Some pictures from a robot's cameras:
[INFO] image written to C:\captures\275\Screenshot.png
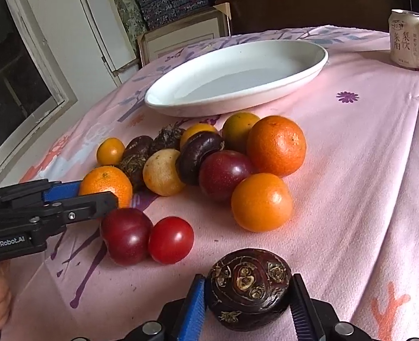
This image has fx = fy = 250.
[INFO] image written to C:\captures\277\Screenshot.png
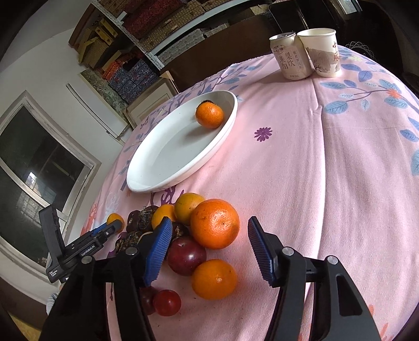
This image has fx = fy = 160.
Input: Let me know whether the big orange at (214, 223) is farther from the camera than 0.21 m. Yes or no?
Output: no
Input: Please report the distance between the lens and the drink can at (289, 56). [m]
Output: roughly 0.193 m
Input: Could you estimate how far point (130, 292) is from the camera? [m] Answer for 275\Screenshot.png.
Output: roughly 0.154 m
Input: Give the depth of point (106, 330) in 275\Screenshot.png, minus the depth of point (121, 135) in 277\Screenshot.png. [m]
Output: -1.244 m
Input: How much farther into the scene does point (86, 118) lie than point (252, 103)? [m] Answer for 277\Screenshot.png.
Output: roughly 0.804 m
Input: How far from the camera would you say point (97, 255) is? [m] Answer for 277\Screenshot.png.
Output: roughly 0.283 m
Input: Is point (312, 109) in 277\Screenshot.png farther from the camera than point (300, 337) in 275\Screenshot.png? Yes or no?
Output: yes
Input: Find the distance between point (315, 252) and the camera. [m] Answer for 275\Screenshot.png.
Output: roughly 0.129 m
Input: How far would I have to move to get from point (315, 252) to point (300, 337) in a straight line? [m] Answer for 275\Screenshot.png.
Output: roughly 0.063 m
